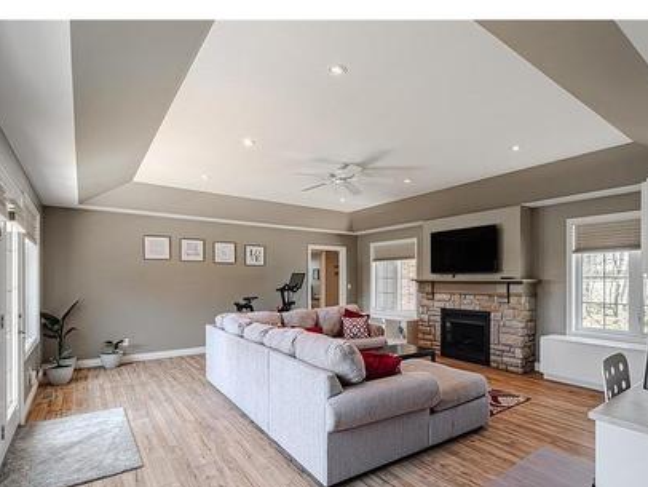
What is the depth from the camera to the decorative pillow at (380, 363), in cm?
263.5
